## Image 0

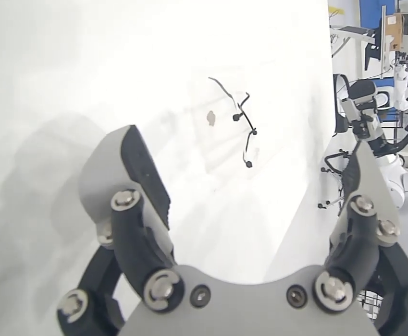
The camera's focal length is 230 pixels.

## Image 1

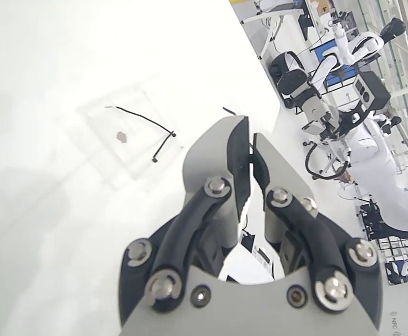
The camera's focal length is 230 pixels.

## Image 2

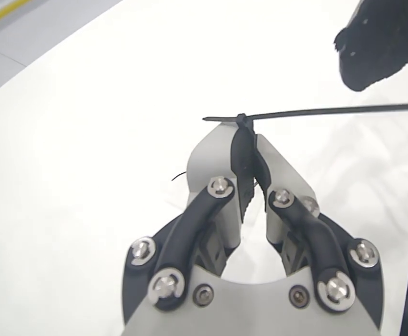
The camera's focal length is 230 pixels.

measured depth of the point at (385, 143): 27.2 cm
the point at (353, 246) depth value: 7.2 cm
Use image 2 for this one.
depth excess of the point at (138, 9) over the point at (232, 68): 7.1 cm
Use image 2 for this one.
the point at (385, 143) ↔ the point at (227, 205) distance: 30.1 cm
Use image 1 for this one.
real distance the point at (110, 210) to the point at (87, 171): 4.5 cm
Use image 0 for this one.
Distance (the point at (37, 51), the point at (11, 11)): 1.8 cm
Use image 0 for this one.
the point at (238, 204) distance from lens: 26.4 cm
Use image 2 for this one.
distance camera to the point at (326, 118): 29.7 cm
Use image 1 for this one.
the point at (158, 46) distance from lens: 35.4 cm
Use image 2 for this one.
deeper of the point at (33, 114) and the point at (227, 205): the point at (33, 114)
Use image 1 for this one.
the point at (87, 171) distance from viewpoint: 24.4 cm
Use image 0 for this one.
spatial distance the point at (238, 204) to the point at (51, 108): 19.5 cm
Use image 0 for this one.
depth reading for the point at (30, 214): 12.2 cm
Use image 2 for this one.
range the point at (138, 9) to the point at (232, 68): 23.2 cm
